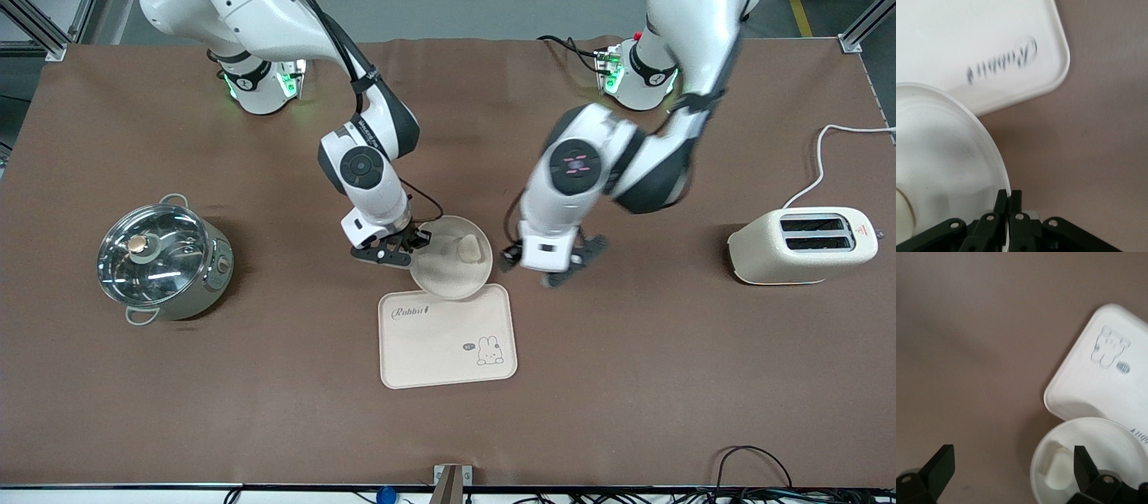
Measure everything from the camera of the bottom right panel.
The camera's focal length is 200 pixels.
**Question:** What distance is the bun @ [1059, 472] from the camera at?
**Answer:** 36.8cm

**Question:** How far back from the lens is the surface at [1084, 406]?
**Answer:** 38.7cm

**Question:** Please tell me the depth of the surface at [986, 379] as seen from the camera.
**Answer:** 38.8cm

**Question:** How far is the surface at [1112, 427] away from the bun @ [1059, 472]?
**Answer:** 12.6cm

**Question:** I want to know how far the surface at [1129, 395] is from the camera.
**Answer:** 38.0cm

